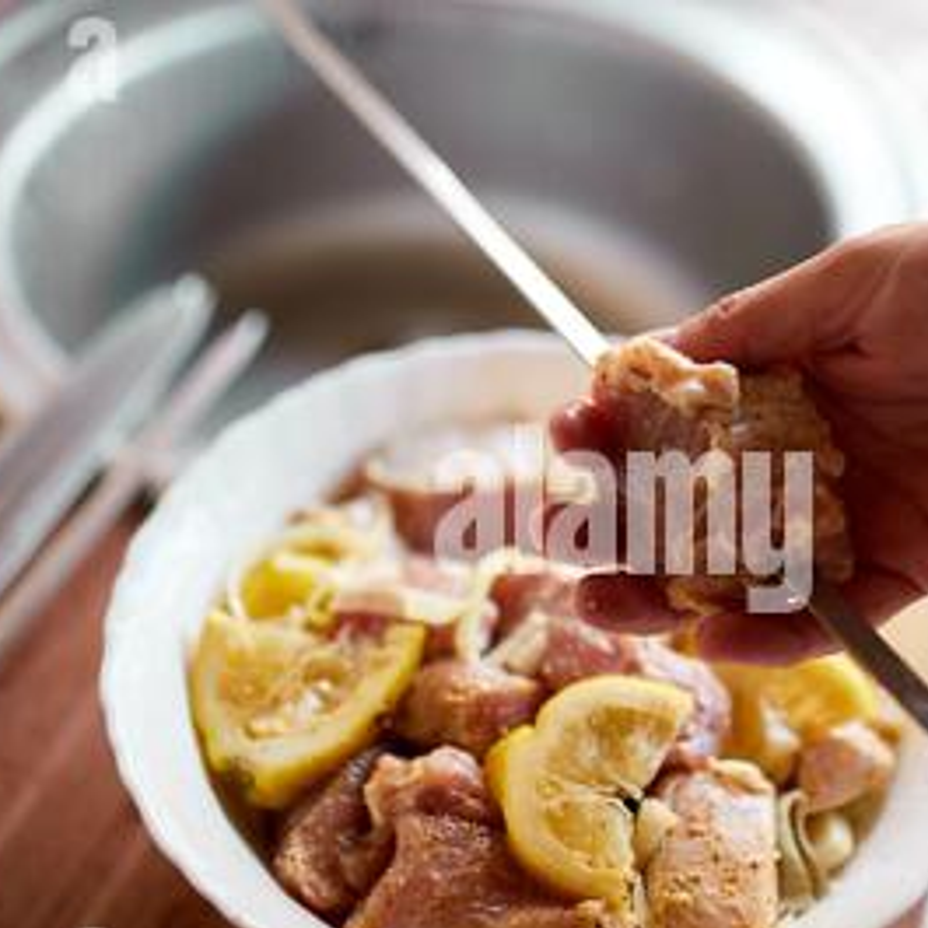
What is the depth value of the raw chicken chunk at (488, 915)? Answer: About 569 mm from the camera.
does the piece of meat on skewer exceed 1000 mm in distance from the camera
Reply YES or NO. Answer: NO
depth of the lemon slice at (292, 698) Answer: Maybe 619 mm.
